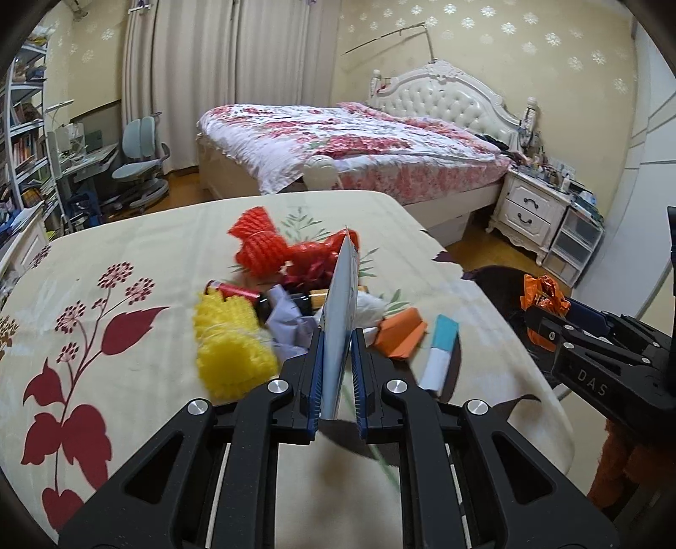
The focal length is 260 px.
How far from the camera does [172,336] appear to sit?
0.624 ft

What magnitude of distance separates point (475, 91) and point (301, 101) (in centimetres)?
200.1

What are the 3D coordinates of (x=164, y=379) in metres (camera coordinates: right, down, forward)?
(-0.137, 0.084, 0.158)

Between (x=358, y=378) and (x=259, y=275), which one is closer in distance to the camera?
(x=358, y=378)

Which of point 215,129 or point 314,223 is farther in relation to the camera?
point 215,129

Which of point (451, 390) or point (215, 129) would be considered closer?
point (451, 390)

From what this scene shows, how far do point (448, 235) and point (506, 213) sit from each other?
62.9 centimetres

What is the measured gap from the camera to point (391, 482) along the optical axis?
0.405 ft

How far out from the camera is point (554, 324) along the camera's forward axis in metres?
0.12

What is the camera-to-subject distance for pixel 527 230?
1.52m

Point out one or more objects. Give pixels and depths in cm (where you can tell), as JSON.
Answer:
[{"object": "blue-and-white strip", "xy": [442, 353], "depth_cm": 19.8}, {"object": "thin white pouch", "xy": [340, 321], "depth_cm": 10.8}, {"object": "bedspread", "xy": [127, 254], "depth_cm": 27.4}, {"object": "nightstand", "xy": [532, 216], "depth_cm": 145.2}, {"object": "floral bed", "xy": [359, 144], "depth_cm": 79.6}, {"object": "yellow foam net", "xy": [230, 351]}]

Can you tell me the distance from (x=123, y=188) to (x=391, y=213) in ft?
9.00

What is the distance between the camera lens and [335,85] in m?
2.79

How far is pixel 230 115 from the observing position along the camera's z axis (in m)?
1.46

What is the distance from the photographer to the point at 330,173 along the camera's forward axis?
0.64m

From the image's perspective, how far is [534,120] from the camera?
1.39 metres

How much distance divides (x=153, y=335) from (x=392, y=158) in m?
0.87

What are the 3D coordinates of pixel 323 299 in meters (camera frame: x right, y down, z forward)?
(-0.013, 0.022, 0.217)
